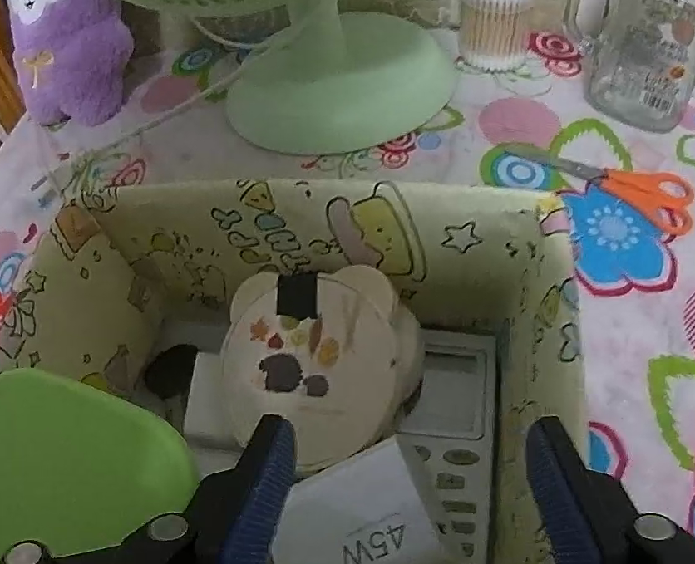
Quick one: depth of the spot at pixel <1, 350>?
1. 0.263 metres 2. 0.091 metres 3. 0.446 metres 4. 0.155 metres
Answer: 4
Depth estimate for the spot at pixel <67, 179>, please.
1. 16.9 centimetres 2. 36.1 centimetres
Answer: 2
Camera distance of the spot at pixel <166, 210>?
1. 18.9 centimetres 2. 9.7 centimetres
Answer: 1
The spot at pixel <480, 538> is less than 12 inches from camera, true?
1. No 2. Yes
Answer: 2
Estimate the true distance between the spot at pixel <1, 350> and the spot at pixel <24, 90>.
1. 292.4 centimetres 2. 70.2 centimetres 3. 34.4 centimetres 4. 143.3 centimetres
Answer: 3
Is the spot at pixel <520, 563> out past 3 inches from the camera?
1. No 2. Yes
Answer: 2
